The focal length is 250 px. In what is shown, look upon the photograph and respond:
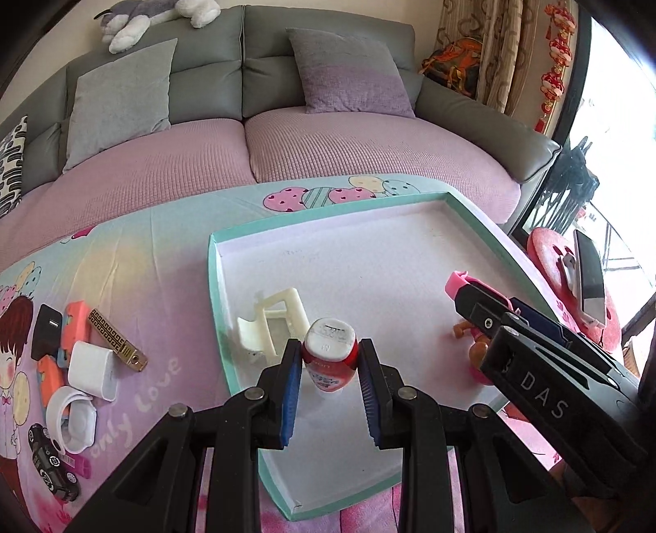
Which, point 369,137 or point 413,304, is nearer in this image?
point 413,304

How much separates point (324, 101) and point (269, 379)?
0.767m

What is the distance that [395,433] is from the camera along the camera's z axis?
64 mm

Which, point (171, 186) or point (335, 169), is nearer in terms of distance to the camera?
point (171, 186)

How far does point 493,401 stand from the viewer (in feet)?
0.513

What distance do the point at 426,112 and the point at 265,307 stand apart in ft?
3.529

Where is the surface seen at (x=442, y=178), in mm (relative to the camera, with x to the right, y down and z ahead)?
(256, -231, 484)

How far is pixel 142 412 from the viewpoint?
134 millimetres

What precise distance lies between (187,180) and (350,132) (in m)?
0.360

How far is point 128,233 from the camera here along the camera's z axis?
242 mm

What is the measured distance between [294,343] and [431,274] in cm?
17.3

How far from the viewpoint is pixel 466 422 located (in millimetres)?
64

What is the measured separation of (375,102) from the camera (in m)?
0.654

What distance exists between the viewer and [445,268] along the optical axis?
242 millimetres

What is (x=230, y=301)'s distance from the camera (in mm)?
200

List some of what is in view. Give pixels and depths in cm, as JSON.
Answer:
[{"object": "printed cloth", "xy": [155, 253], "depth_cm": 22.6}, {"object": "tray", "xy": [217, 286], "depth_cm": 18.4}, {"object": "white clip", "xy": [272, 323], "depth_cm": 17.0}, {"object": "small red bottle", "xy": [330, 355], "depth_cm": 10.1}]

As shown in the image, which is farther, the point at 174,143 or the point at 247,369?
the point at 174,143

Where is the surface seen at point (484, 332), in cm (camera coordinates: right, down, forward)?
(8.2, 2.6, 11.0)
